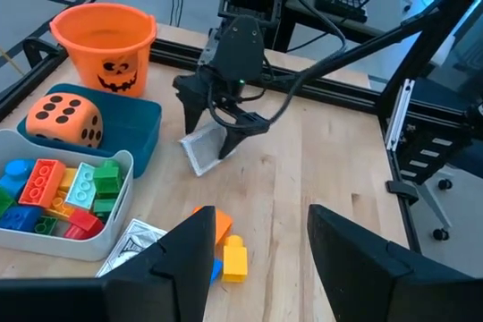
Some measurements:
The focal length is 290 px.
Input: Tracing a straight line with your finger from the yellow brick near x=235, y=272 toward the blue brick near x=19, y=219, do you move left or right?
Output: left
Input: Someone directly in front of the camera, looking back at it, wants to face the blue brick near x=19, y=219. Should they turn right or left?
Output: right
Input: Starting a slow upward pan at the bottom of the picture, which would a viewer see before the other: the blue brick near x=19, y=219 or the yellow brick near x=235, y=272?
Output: the yellow brick
